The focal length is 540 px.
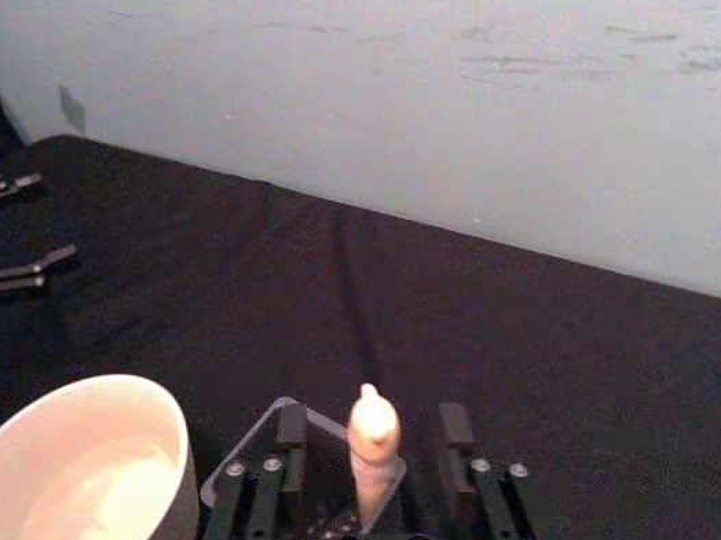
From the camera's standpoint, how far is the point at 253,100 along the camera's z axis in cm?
53.9

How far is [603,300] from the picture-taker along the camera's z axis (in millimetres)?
402

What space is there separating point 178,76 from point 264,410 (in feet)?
1.292

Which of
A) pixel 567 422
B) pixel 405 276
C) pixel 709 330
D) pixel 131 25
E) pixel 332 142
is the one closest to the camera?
pixel 567 422

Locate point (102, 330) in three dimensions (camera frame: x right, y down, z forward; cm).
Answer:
(-22.2, 5.2, 46.1)

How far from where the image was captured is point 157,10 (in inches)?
20.88

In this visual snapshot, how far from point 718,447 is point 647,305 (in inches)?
4.33

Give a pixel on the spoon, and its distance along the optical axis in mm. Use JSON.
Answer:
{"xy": [373, 439], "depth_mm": 161}

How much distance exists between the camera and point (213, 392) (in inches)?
15.47

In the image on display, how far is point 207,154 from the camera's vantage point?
0.641 metres

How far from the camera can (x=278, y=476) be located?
5.19 inches

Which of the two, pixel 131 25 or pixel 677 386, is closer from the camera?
pixel 677 386

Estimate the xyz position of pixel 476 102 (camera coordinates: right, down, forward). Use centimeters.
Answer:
(8.7, -12.6, 40.5)

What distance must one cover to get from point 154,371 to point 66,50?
48.6cm

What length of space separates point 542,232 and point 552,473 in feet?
0.668

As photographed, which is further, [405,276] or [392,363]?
[405,276]

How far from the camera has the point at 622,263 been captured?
426mm

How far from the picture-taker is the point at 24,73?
30.16 inches
